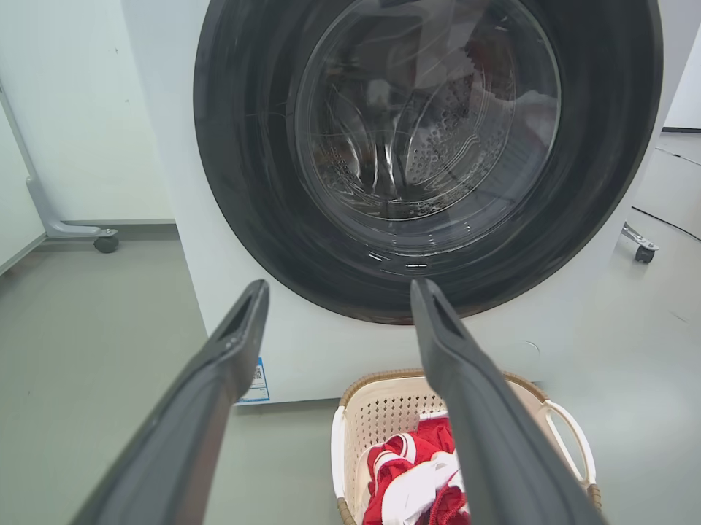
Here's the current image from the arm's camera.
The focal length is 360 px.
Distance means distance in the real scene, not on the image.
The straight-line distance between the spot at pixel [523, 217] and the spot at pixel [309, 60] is 33.0 centimetres.
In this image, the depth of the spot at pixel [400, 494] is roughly 41.8 centimetres.
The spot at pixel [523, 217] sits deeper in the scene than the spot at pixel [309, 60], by 11.7 centimetres.
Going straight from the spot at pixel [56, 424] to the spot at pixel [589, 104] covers 94.9 centimetres.
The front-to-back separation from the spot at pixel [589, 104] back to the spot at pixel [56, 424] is 18.7 centimetres.
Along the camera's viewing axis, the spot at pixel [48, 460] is 53.5 centimetres out.
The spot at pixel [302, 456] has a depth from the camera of 57.4 centimetres.
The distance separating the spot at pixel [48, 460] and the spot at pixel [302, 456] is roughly 42.3 centimetres.
